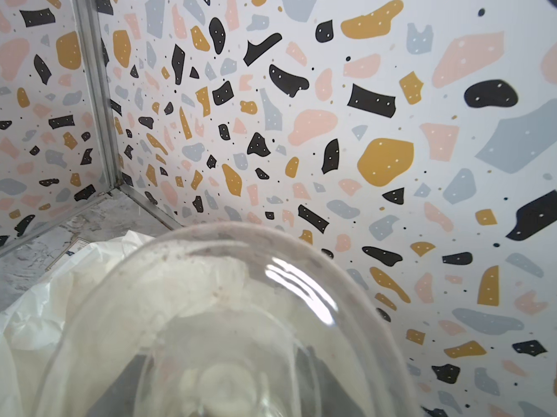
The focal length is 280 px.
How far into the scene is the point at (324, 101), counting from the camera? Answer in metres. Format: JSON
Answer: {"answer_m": 0.378}
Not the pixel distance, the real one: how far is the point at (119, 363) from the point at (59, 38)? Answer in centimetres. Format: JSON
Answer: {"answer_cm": 61.7}
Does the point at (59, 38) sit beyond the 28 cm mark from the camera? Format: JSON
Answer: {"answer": true}
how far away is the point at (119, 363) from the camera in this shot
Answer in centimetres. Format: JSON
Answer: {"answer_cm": 10.8}
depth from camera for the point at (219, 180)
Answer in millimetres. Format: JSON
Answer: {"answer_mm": 534}
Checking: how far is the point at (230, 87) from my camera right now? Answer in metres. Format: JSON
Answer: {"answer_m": 0.428}
